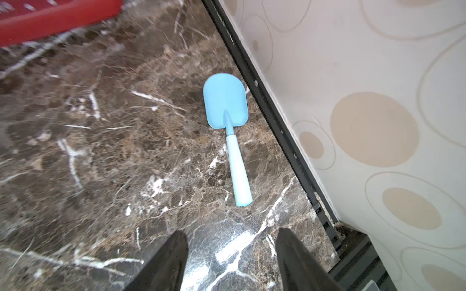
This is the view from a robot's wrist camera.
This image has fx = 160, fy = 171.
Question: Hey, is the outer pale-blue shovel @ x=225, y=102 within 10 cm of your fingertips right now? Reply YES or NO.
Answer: NO.

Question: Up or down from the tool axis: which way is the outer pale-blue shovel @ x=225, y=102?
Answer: Up.

